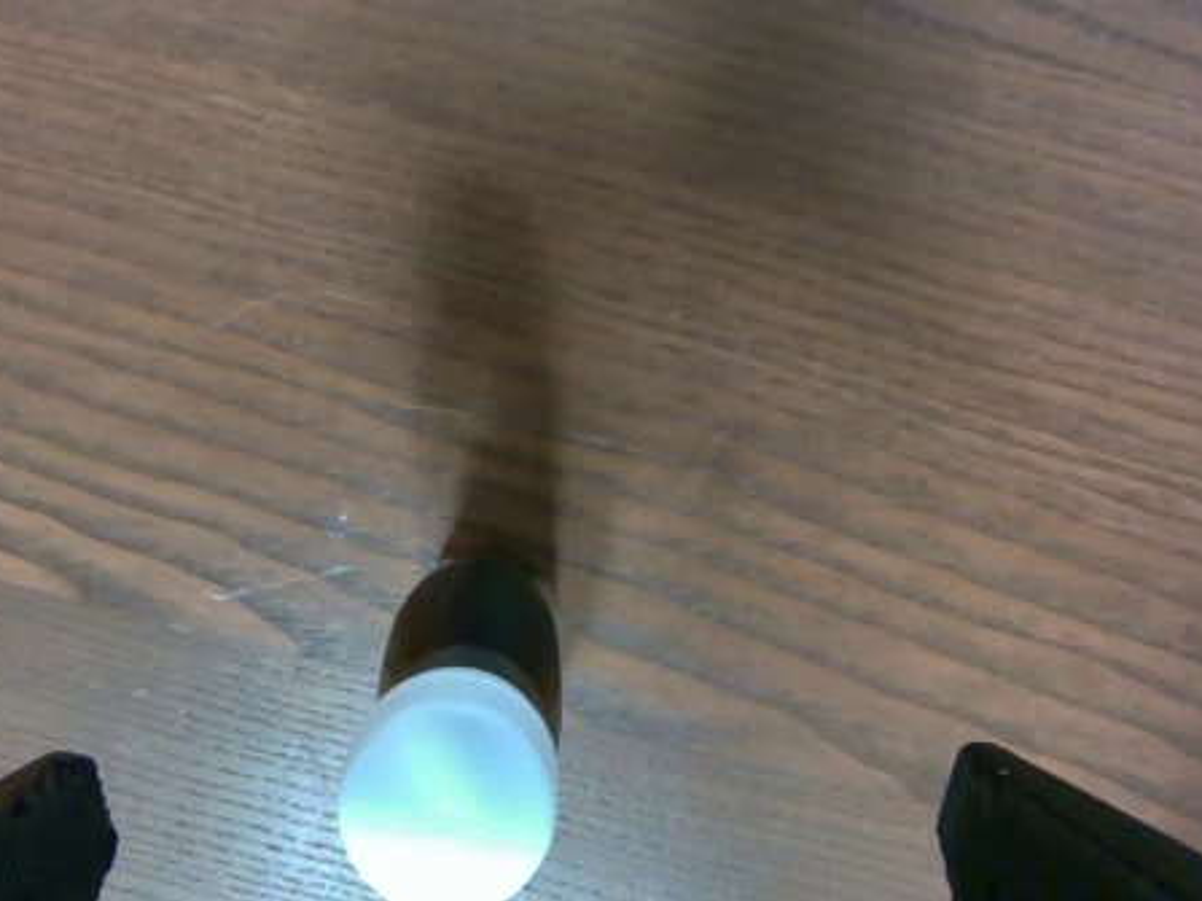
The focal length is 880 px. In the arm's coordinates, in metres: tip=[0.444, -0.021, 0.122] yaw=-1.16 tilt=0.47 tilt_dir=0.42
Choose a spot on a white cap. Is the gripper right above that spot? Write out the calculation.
White cap: pixel (447, 816)
Where the gripper would land: (497, 747)
Offset right in the picture ~ -0.007 m
Offset up in the picture ~ -0.009 m
Picture right, in the arm's axes = (cos(yaw), sin(yaw)) = (cos(-1.16), sin(-1.16)) = (0.399, -0.917)
Picture up, in the arm's axes = (-sin(yaw), cos(yaw)) = (0.917, 0.399)
Move = offset right * picture right + offset up * picture up = -0.007 * (0.399, -0.917) + (-0.009) * (0.917, 0.399) = (-0.011, 0.003) m
Goal = tip + move = (0.444, -0.021) + (-0.011, 0.003) = (0.433, -0.018) m
Length of the move = sqrt((-0.011)**2 + 0.003**2) = 0.011 m
Lined up (within 0.02 m)? 0.011 < 0.02, so yes
